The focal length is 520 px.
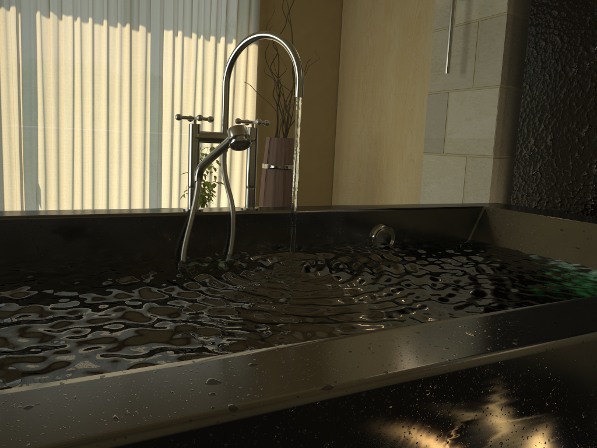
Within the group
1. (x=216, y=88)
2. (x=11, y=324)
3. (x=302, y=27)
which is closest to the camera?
(x=11, y=324)

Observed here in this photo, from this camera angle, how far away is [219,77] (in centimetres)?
354

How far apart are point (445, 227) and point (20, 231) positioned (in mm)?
1267

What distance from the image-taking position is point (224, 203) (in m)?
3.69

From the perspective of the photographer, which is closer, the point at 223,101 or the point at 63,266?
the point at 63,266

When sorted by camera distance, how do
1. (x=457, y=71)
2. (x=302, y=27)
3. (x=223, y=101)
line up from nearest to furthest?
(x=223, y=101), (x=457, y=71), (x=302, y=27)

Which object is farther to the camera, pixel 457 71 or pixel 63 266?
pixel 457 71

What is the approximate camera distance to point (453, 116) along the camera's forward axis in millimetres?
2522

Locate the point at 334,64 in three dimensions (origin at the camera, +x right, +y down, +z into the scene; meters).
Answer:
(0.28, -1.17, 3.98)

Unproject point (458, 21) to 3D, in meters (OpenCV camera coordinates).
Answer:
(0.77, -0.93, 2.48)

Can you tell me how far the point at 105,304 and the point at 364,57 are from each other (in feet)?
10.4

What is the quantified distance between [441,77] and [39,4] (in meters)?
2.30

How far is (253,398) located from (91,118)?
3178 millimetres

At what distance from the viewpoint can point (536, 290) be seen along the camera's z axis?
1.15 metres

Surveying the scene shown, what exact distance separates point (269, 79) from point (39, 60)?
4.89 feet

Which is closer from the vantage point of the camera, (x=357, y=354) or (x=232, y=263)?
(x=357, y=354)

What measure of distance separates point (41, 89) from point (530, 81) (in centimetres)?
265

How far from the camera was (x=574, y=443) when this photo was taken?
556mm

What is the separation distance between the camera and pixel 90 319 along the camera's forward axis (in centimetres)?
84

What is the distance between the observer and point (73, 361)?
0.68 meters

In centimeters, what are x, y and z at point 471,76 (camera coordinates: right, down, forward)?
(81, -65, 242)

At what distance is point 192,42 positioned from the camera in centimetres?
342

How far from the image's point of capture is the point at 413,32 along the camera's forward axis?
324cm
